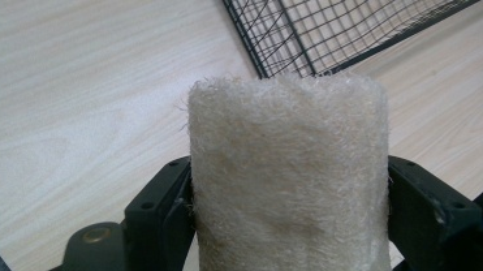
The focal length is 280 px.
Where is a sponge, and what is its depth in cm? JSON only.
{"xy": [289, 133], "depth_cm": 6.8}
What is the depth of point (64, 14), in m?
0.198
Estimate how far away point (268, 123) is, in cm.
6.8
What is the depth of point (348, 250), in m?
0.073
